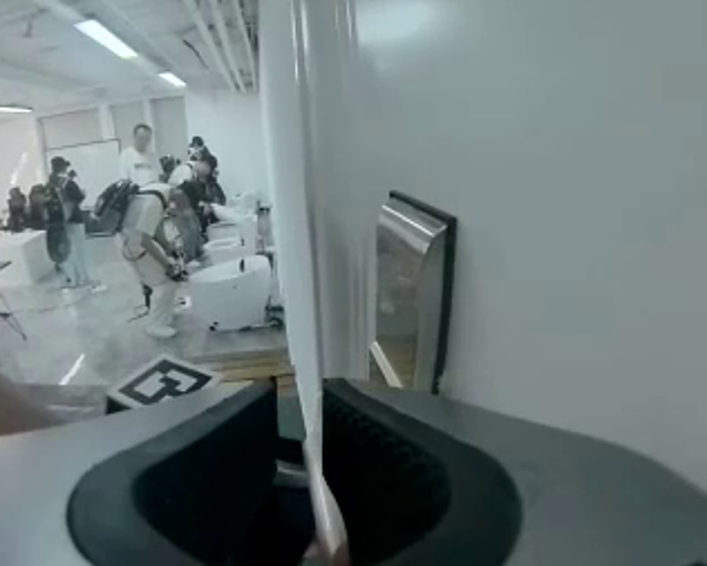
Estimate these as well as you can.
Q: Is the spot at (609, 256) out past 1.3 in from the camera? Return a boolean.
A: True
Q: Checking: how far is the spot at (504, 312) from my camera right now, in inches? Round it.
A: 5 in.
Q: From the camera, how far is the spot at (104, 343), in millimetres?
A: 2371 mm.
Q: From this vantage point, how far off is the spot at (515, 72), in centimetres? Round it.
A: 9 cm.
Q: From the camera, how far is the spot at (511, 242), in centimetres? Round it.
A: 11 cm.
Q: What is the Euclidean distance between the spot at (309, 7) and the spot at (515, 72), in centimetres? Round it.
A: 25 cm.
